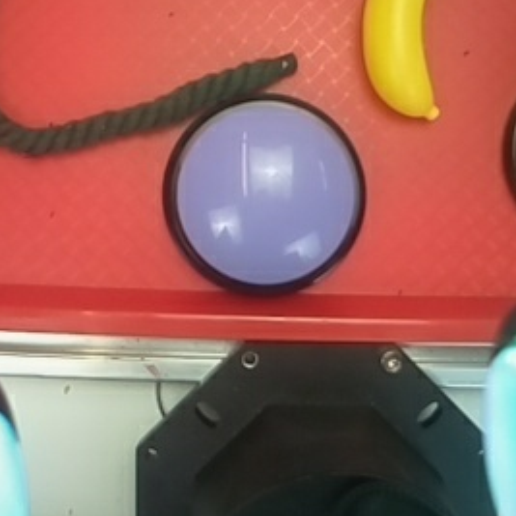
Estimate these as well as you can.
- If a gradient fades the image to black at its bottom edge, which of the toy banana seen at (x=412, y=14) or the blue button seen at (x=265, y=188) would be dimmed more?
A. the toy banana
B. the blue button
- B
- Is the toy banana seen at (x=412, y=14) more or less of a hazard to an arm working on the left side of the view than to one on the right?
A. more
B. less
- B
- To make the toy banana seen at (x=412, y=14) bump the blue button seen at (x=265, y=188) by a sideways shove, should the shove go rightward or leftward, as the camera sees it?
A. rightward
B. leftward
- B
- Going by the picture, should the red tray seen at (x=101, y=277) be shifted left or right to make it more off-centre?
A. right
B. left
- B
